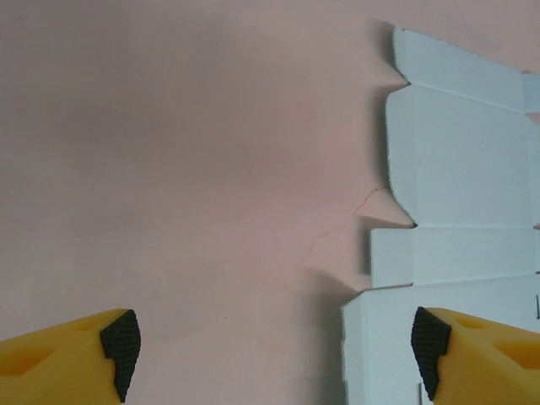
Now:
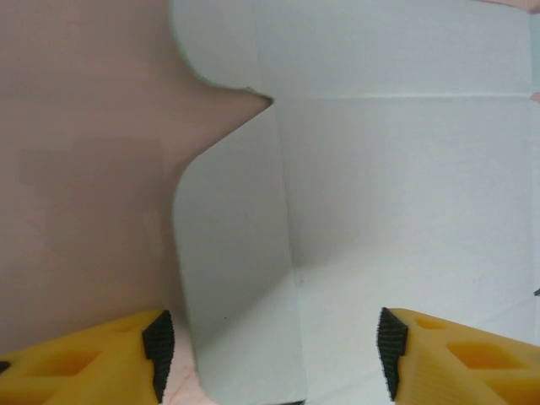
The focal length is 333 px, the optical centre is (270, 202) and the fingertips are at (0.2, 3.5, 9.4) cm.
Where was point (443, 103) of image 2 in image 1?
[481, 105]
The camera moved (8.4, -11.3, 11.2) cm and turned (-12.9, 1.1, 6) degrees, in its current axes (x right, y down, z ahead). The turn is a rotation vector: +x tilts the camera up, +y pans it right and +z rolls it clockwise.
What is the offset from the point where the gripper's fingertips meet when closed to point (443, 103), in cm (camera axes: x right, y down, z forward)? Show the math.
Same point in image 1: (481, 105)
Lens distortion: small
Without the rotation = (481, 105) rotated by (12.9, -1.1, -6) degrees = (478, -6)
Disparity in y = -6 - 103 = -109 px
Pixels from centre = -6 - 202 = -208 px
Depth = (focal length * move down - pixels from centre * move ahead) / disparity = (333 * (-11.3) - (-208) * 11.2) / (-109) = (-3762.9 - (-2329.6)) / (-109) = -1433.3 / (-109) = 13.1 cm
Right of the camera = (x - centre x) * depth / focal length = (443 - 270) * 13.1 / 333 = 6.8 cm
Down from the camera = (y - centre y) * depth / focal length = (103 - 202) * 13.1 / 333 = -3.9 cm
From the fingertips = (right, down, depth) - fingertips = (6.8, -3.9, 13.1) - (0.2, 3.5, 9.4) = (6.6, -7.4, 3.7) cm
If I closed now, would that point be between the fingertips? no
